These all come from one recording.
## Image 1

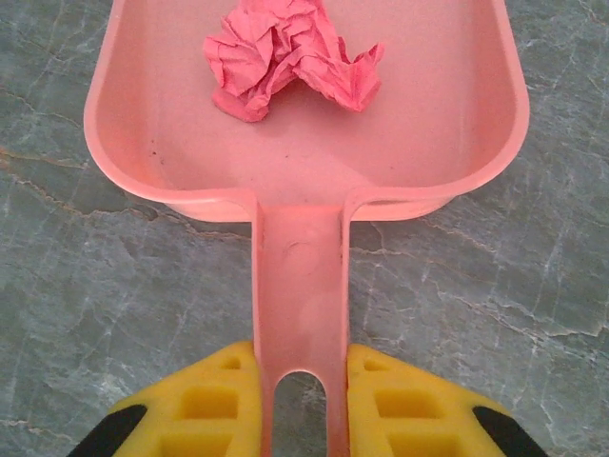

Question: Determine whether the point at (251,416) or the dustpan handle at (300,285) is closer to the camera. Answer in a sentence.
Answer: Between the point at (251,416) and the dustpan handle at (300,285), the one closer to the camera is the point at (251,416).

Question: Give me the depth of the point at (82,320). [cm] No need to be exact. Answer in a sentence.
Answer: The z-distance from the camera to the point at (82,320) is 13cm.

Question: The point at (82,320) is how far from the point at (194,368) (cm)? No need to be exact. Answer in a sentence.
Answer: The distance separating the point at (194,368) and the point at (82,320) is roughly 8cm.

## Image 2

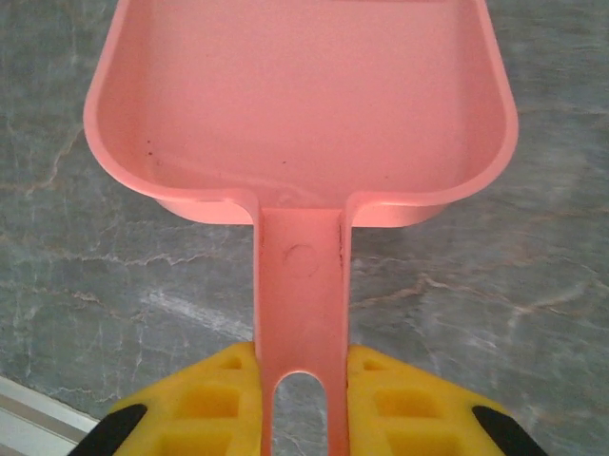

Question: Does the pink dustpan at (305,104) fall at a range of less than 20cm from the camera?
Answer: yes

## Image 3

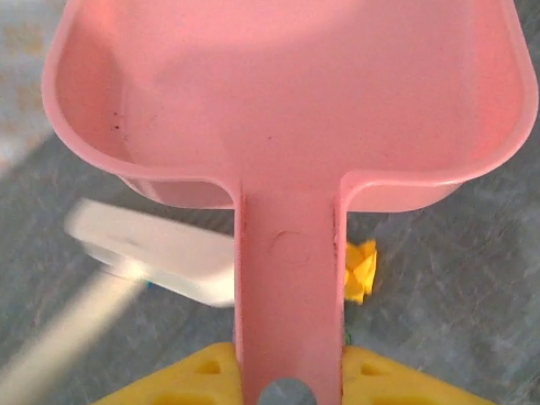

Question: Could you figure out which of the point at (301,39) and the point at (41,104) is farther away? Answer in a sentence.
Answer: Depth comparison of the point at (301,39) and the point at (41,104): the farther is the point at (41,104).

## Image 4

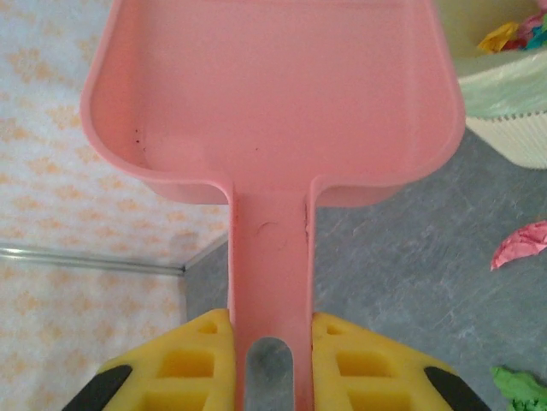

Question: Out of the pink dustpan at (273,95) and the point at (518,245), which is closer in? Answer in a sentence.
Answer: Of the pink dustpan at (273,95) and the point at (518,245), the one in front from the camera's view is the pink dustpan at (273,95).

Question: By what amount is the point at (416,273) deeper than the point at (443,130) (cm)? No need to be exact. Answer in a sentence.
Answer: The point at (416,273) is farther from the camera than the point at (443,130) by 42cm.

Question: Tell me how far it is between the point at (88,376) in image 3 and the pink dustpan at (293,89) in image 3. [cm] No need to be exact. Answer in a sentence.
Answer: The Euclidean distance from the point at (88,376) in image 3 to the pink dustpan at (293,89) in image 3 measures 44cm.

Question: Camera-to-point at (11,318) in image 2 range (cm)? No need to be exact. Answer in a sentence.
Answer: The estimated depth of the point at (11,318) in image 2 from the camera is 23cm.

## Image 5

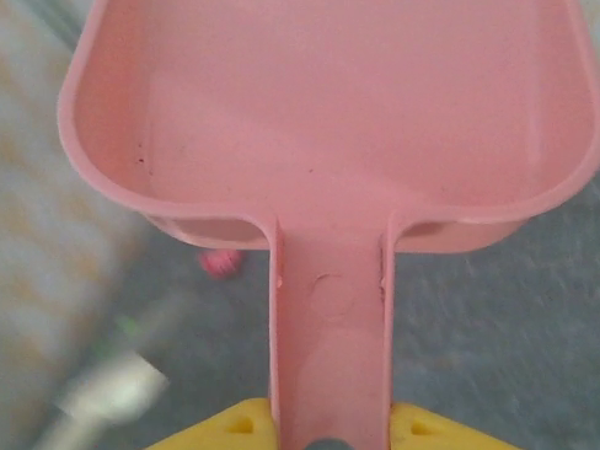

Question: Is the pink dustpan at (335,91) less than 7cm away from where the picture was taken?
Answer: no

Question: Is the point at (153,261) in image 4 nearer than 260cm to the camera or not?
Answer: yes

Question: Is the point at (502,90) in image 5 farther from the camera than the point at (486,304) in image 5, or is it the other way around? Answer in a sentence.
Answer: Seen from the camera, of the point at (502,90) in image 5 and the point at (486,304) in image 5 the further one is the point at (486,304) in image 5.

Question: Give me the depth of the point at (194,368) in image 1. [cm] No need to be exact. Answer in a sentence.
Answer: The z-distance from the camera to the point at (194,368) in image 1 is 8cm.

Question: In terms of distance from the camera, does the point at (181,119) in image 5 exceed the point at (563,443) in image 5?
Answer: no

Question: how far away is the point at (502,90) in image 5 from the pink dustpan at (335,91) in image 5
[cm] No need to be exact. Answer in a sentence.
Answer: As the crow flies, the pink dustpan at (335,91) in image 5 to the point at (502,90) in image 5 is 5cm.

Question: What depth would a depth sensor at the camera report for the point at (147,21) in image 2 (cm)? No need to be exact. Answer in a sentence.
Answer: From where the picture was taken, the point at (147,21) in image 2 is about 14cm away.

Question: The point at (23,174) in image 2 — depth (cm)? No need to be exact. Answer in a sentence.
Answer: The depth of the point at (23,174) in image 2 is 23cm.

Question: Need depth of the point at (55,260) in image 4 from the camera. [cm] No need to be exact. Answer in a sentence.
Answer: The depth of the point at (55,260) in image 4 is 88cm.

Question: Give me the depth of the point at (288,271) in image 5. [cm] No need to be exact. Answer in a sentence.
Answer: The camera is separated from the point at (288,271) in image 5 by 10cm.

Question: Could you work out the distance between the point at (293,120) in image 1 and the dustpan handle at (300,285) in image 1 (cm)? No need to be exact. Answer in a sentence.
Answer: The point at (293,120) in image 1 and the dustpan handle at (300,285) in image 1 are 7cm apart.

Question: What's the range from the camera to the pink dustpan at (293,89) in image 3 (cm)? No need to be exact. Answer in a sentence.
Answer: The image puts the pink dustpan at (293,89) in image 3 at a depth of 14cm.

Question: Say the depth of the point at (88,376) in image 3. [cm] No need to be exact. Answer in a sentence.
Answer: By my estimate, the point at (88,376) in image 3 is 47cm from the camera.

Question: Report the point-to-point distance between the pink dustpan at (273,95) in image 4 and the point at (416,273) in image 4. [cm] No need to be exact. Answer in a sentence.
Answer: The estimated distance from the point at (416,273) in image 4 to the pink dustpan at (273,95) in image 4 is 48cm.

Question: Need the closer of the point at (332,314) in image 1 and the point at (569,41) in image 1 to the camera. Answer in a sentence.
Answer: Comparing how far the point at (332,314) in image 1 and the point at (569,41) in image 1 are from the camera, the nearer is the point at (332,314) in image 1.

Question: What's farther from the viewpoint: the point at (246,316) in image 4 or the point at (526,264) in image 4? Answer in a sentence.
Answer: Out of the point at (246,316) in image 4 and the point at (526,264) in image 4, the one further from the camera is the point at (526,264) in image 4.

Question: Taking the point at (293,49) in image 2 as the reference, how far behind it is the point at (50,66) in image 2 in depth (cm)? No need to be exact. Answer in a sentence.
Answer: Taking the point at (293,49) in image 2 as the reference, the point at (50,66) in image 2 is farther away by 8cm.

